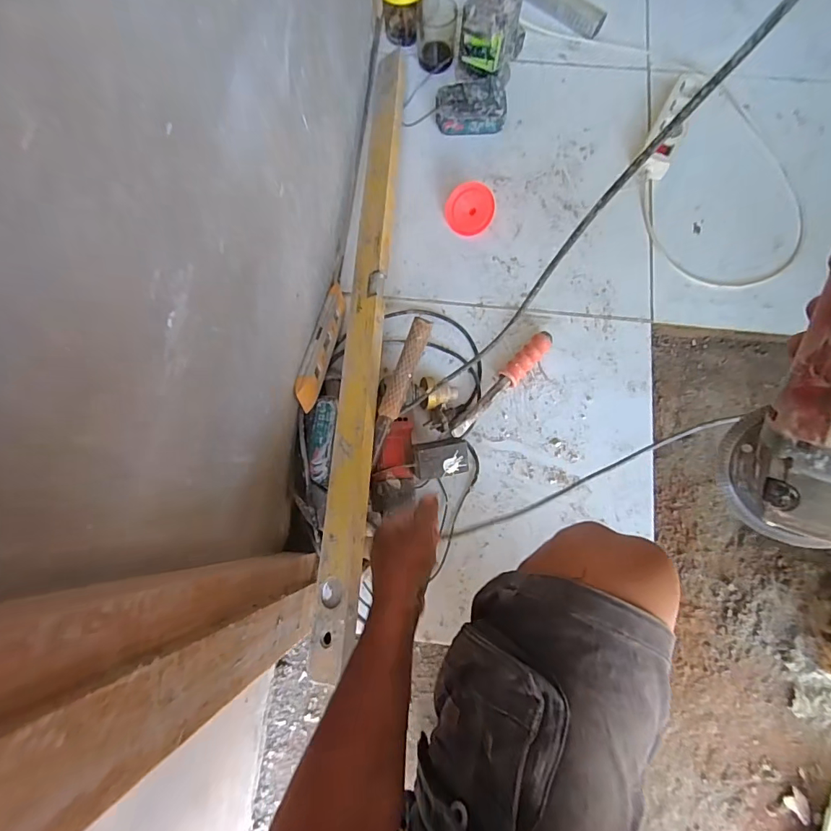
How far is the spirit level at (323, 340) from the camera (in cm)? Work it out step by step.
Edges: (340, 287), (301, 407)
Real span across the line of sight ≈ 17.9 cm
Span in the image = √((340 − 301)² + (407 − 287)²) = 126 px
Focal length ≈ 450 px
Depth = focal length × real span ÷ span in the image = 450 × 17.9 ÷ 126 = 63.9 cm
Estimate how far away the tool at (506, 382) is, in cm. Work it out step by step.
Edges: (550, 335), (452, 437)
Real span across the line of sight ≈ 20.8 cm
Span in the image = √((550 − 452)² + (437 − 335)²) = 141 px
Depth = focal length × real span ÷ span in the image = 450 × 20.8 ÷ 141 = 66.4 cm
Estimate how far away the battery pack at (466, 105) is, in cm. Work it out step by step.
Edges: (434, 107), (507, 107)
Real span across the line of sight ≈ 12.5 cm
Span in the image = 507 − 434 = 73 px
Depth = focal length × real span ÷ span in the image = 450 × 12.5 ÷ 73 = 77.1 cm
